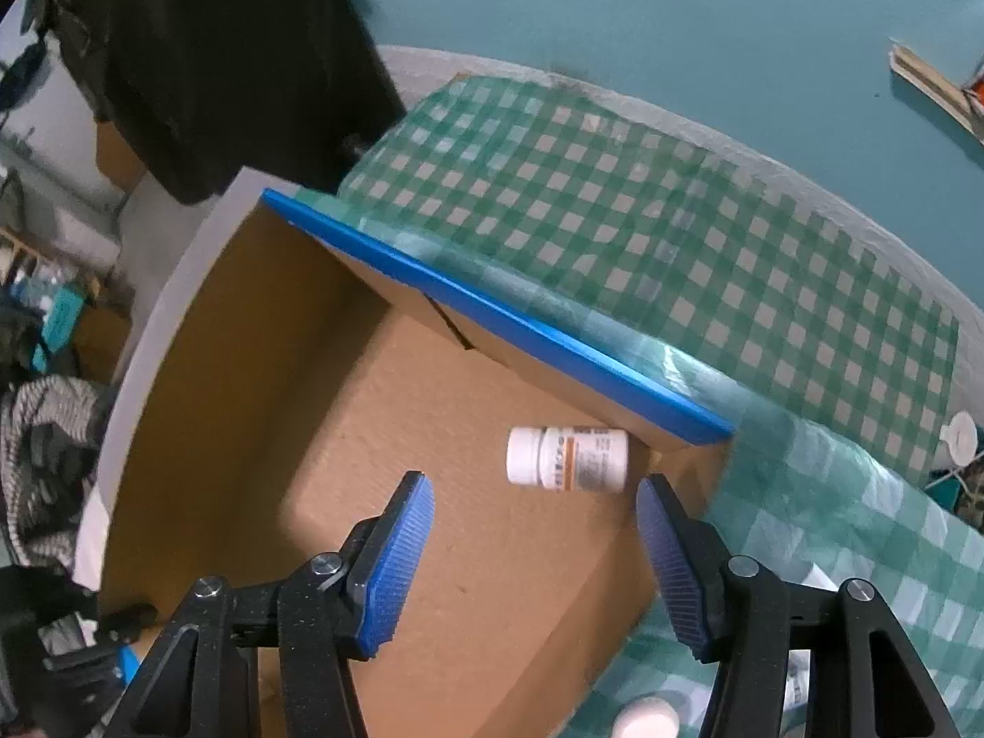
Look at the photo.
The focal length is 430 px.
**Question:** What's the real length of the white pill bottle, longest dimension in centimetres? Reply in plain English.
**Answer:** Measured along its longest side, the white pill bottle is about 5.8 centimeters.

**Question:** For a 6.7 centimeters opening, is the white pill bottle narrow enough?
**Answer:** Yep

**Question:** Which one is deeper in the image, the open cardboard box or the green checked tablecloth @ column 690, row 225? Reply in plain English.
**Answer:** Of the green checked tablecloth and the open cardboard box, the one farther from the camera is the green checked tablecloth.

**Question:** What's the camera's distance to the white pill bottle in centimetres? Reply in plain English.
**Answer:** Along the camera's viewing axis, the white pill bottle is 19.4 centimeters out.

